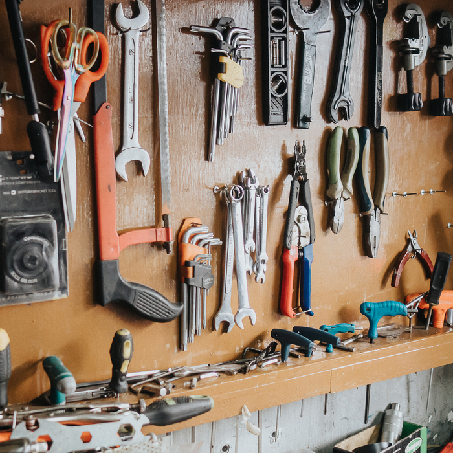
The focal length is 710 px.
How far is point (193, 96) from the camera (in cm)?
93.7
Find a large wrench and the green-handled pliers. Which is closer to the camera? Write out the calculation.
Large wrench: pixel (239, 255), depth ≈ 97.3 cm
Green-handled pliers: pixel (380, 186), depth ≈ 108.1 cm
Depths: 97.3 < 108.1
Answer: large wrench
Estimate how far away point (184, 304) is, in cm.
94.2
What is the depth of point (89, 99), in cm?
87.0
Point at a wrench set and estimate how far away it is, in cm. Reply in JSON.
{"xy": [225, 76], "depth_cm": 92.8}
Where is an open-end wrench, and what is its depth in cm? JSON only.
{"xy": [227, 277], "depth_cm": 97.4}
